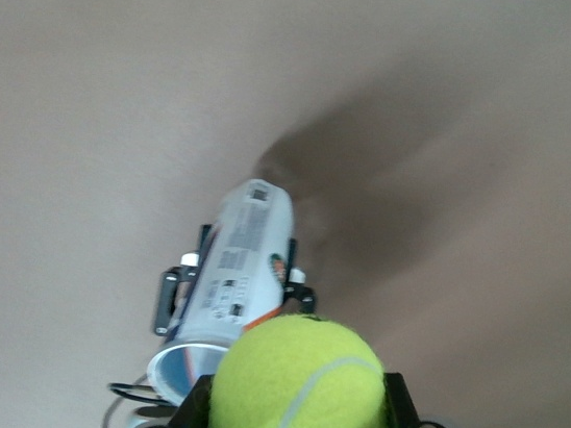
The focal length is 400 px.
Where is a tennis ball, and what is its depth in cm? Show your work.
Pixel: (298, 409)
Endpoints: (212, 402), (385, 402)
Span in pixels = 385 - 212 = 173 px
Actual span ≈ 5.7 cm
Depth = focal length * actual span / span in pixels = 400 * 5.7 / 173 = 13.2 cm
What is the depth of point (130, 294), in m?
0.539
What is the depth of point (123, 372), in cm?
63.3
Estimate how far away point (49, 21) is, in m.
0.361
